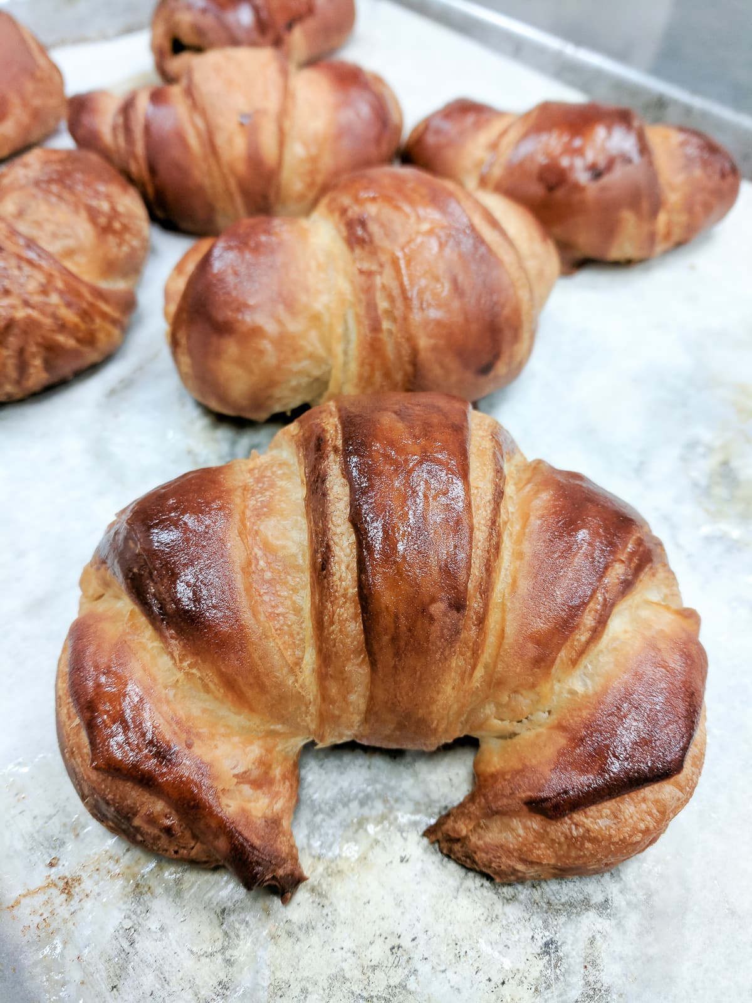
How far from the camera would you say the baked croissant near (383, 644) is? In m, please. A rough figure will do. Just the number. 0.19
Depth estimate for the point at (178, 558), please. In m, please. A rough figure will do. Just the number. 0.19
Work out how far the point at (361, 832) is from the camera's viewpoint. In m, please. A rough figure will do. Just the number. 0.21
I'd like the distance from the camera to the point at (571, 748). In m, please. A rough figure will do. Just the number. 0.19
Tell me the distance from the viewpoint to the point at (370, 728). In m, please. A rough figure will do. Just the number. 0.20
